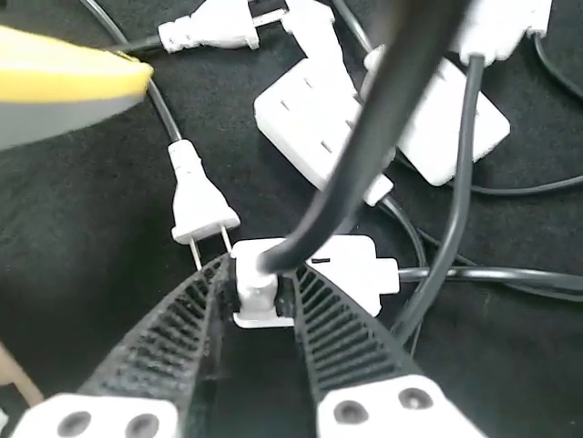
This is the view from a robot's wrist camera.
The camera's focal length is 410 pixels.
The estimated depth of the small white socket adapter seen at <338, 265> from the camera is 132 millimetres.
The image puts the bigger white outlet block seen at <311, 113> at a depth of 145 millimetres.
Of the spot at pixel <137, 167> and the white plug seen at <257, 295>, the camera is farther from the spot at pixel <137, 167>.
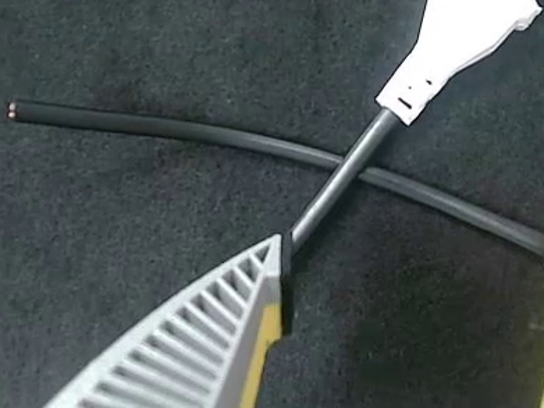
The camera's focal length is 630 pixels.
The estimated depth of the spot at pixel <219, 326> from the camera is 102 millimetres.
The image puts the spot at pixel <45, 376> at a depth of 160 millimetres.
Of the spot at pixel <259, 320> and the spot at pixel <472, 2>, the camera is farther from the spot at pixel <472, 2>.
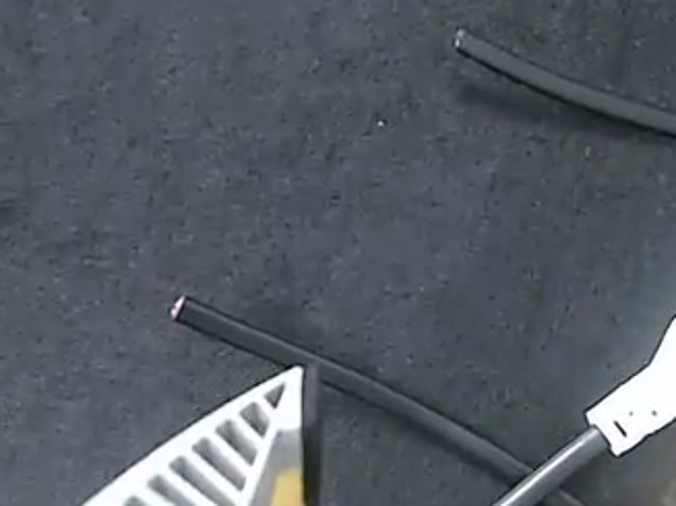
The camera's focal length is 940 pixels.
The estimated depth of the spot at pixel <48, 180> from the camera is 209 millimetres.
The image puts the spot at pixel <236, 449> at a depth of 113 millimetres.
